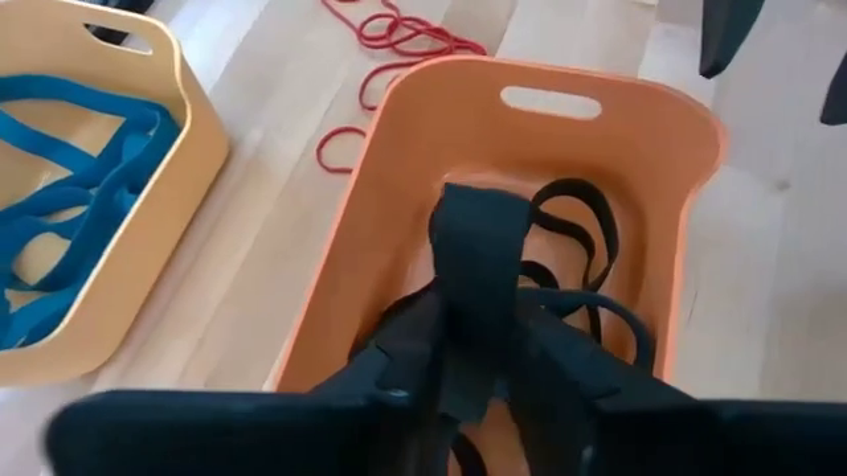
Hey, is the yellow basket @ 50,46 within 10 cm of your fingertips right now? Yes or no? No
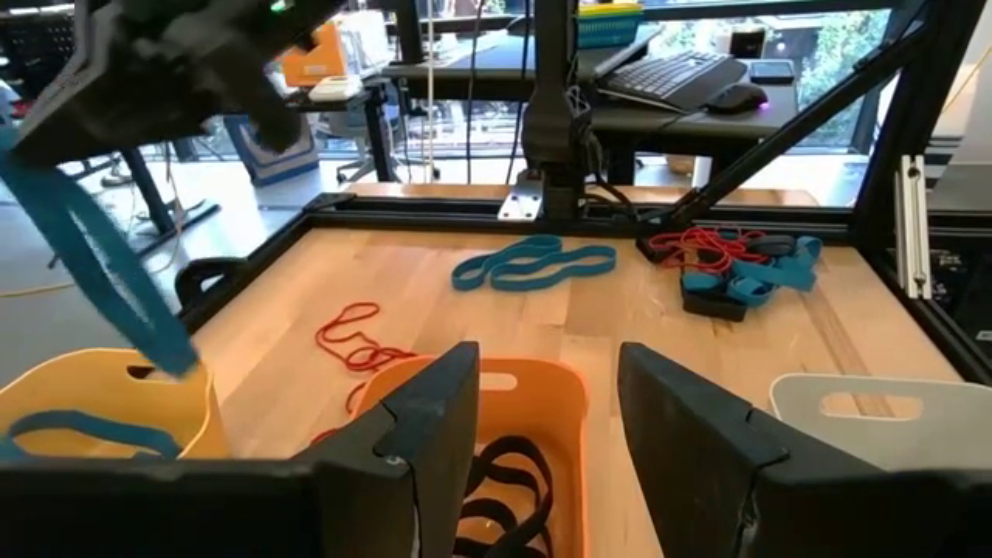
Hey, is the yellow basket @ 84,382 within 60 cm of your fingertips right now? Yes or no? Yes
